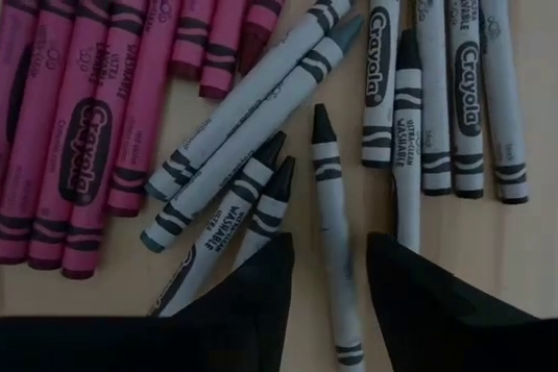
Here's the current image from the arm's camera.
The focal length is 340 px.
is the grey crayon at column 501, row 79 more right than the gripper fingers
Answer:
yes
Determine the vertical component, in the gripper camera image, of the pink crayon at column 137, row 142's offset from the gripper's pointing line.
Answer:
1.4 inches up
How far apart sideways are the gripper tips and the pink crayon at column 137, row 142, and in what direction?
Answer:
2.1 inches to the left
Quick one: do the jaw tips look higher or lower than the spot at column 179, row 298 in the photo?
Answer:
higher
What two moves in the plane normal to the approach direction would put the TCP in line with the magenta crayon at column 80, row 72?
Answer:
2.6 inches to the left / 2.1 inches up
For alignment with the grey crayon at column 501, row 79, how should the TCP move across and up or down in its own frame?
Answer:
2.1 inches to the right / 2.0 inches up
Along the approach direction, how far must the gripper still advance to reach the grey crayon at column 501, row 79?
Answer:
roughly 0.6 inches
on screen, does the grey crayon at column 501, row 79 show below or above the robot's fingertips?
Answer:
above
